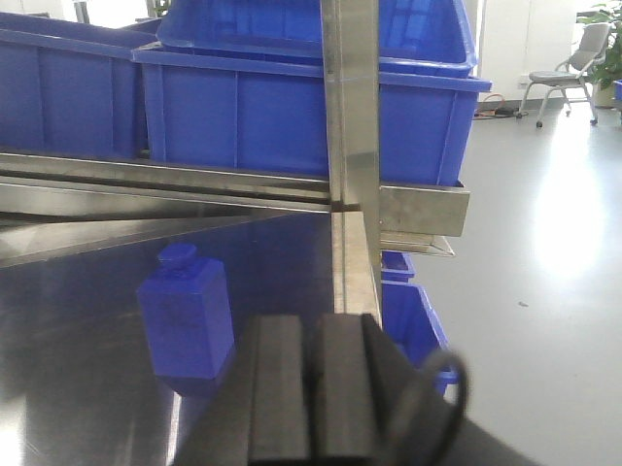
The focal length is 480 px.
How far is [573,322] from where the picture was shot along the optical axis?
156.7 centimetres

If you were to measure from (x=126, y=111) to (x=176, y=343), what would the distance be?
1.620 ft

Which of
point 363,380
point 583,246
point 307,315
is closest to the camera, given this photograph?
point 363,380

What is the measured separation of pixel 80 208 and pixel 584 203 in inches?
95.05

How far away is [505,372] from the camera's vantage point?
1382mm

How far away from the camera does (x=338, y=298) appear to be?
0.42 metres

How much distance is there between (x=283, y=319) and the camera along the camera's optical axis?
0.11m

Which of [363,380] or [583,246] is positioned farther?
[583,246]

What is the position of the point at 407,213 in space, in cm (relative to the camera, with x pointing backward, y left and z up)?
(-66.1, -13.3, 0.8)

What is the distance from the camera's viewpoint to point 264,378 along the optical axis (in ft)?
0.29

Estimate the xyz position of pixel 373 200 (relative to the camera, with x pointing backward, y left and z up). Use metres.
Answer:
(-0.606, -0.079, 0.023)

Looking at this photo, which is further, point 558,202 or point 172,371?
point 558,202

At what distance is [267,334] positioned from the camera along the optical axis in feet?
0.34

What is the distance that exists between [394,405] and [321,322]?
3.1cm

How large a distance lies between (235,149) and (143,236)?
17.9cm

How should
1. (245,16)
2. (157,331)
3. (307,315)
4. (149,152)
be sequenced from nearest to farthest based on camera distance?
(157,331) → (307,315) → (149,152) → (245,16)

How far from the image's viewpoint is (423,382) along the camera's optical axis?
0.09m

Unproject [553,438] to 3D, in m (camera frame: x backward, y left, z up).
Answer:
(-1.160, -0.580, -0.526)

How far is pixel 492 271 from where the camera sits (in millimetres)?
1896

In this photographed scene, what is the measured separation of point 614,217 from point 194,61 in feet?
7.33

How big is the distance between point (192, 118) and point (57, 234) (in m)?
0.22

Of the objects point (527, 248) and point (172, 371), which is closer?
point (172, 371)

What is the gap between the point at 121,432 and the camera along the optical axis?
28.9 cm
